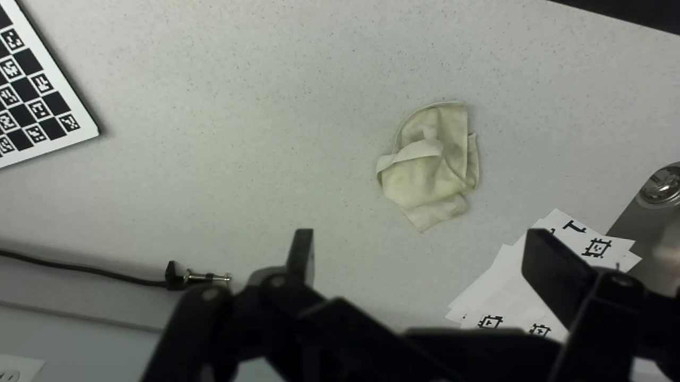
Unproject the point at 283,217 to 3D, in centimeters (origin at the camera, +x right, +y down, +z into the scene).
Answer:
(-9.9, 4.4, 67.1)

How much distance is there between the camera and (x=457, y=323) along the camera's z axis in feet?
2.599

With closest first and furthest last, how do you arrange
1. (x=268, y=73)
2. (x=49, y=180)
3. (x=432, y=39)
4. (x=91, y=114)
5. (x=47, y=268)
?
1. (x=432, y=39)
2. (x=268, y=73)
3. (x=91, y=114)
4. (x=49, y=180)
5. (x=47, y=268)

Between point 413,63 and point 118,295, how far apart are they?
662mm

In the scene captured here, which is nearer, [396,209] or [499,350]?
[499,350]

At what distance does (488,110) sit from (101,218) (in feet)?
2.181

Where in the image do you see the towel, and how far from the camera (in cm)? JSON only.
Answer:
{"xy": [428, 164], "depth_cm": 53.1}

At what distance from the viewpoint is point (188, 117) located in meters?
0.579

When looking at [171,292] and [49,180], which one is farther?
[171,292]

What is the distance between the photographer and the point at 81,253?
2.406 ft

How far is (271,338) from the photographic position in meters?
0.117

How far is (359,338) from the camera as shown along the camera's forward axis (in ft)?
0.279

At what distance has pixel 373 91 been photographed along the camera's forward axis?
54.7 centimetres

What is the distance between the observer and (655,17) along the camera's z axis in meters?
0.482

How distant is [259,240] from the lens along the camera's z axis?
2.298 ft

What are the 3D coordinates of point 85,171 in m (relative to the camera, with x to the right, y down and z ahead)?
(-0.418, -0.034, 0.635)

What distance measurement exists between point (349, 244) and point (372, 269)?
2.85 inches

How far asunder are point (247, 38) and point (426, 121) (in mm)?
268
